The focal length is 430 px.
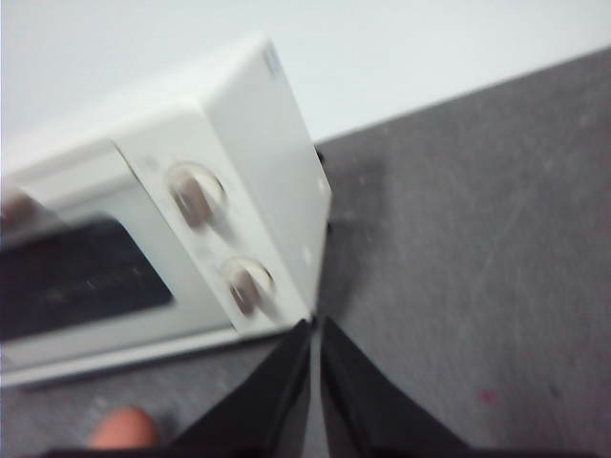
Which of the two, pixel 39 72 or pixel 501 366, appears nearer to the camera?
pixel 501 366

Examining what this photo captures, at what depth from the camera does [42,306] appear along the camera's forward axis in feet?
1.17

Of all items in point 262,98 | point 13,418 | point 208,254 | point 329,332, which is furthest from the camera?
point 13,418

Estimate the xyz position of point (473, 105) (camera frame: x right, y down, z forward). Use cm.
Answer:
(23.1, -17.7, 62.3)

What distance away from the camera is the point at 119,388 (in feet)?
1.27

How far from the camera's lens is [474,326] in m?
0.30

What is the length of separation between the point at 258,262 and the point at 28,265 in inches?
7.15

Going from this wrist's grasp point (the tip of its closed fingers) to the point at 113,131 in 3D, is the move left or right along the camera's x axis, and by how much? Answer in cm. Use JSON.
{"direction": "left", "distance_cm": 12.1}

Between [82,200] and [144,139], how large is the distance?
0.233 feet

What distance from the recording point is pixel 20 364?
404mm

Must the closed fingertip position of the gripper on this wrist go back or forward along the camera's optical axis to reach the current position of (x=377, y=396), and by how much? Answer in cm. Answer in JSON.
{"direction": "back", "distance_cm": 4.4}

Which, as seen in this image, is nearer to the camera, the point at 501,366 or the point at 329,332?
the point at 329,332

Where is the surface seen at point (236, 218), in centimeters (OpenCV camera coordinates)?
(-5.0, -0.6, 28.1)

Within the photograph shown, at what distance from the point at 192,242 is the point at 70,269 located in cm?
10.9

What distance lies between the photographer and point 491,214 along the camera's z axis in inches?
15.75

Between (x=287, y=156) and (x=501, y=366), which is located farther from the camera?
(x=287, y=156)

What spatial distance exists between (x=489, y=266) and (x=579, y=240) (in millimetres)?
68

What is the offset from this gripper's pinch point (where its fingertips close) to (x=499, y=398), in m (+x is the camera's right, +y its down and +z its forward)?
(0.109, 0.071, 0.131)

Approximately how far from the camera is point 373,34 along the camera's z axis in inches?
24.83

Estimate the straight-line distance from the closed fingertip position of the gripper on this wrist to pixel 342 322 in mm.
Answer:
237

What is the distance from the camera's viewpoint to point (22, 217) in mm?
298

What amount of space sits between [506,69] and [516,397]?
539mm

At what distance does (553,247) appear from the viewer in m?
0.34

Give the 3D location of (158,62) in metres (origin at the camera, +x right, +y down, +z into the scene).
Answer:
(-0.246, -0.262, 0.685)

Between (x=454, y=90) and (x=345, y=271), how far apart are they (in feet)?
1.33

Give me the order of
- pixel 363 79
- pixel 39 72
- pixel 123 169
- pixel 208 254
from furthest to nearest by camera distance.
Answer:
pixel 39 72, pixel 363 79, pixel 208 254, pixel 123 169

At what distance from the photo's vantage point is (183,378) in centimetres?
36.8
